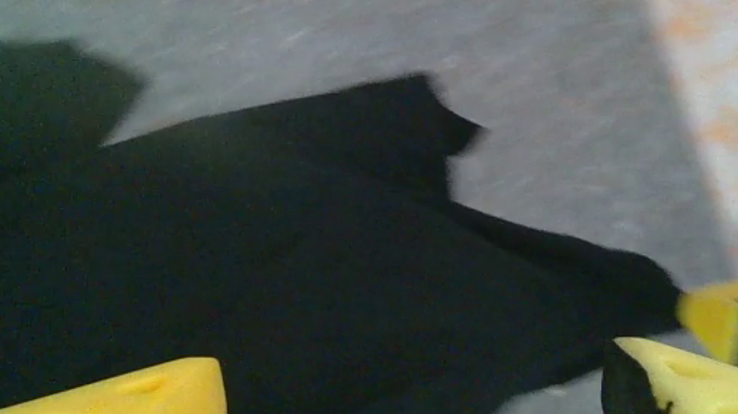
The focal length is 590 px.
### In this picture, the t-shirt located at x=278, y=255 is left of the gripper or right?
left

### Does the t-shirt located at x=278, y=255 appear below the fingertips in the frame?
no

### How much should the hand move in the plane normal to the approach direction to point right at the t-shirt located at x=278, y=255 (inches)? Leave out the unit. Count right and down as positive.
[-3.3, 5.6]

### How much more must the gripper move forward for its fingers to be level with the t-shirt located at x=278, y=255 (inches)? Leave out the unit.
9.0

